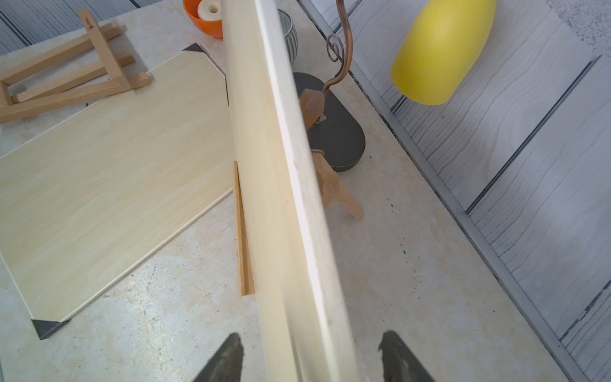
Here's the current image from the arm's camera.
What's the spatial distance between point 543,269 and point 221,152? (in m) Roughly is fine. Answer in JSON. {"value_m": 0.54}
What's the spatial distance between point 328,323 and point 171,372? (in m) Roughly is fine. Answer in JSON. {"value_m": 0.39}
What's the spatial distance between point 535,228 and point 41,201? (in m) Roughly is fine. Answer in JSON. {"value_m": 0.77}
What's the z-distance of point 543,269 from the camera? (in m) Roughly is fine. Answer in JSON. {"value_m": 0.33}
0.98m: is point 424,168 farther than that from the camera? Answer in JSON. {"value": false}
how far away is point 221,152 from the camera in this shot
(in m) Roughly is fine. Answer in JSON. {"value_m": 0.45}
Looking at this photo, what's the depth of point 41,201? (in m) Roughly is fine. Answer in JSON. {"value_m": 0.42}
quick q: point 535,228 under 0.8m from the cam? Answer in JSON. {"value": true}
